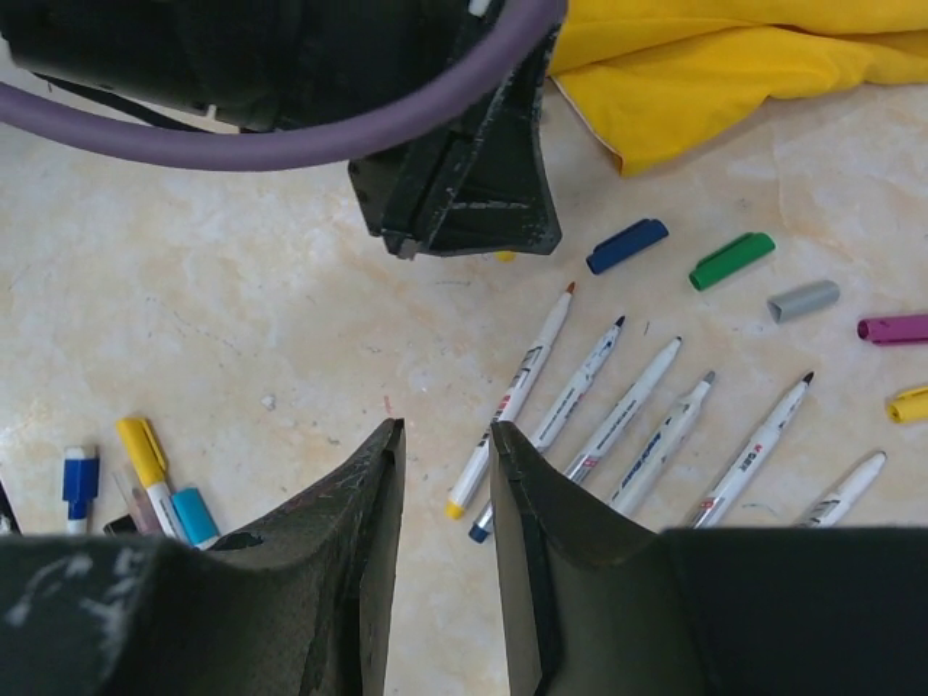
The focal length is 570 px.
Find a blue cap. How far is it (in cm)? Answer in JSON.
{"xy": [645, 232], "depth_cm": 28.8}
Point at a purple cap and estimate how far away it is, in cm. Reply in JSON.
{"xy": [877, 329], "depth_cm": 27.1}
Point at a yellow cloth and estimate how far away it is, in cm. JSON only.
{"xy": [664, 73], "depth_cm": 29.0}
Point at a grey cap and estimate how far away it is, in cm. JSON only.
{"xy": [817, 296], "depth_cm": 27.5}
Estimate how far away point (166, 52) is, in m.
0.143
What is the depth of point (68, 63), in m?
0.141
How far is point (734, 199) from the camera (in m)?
0.295
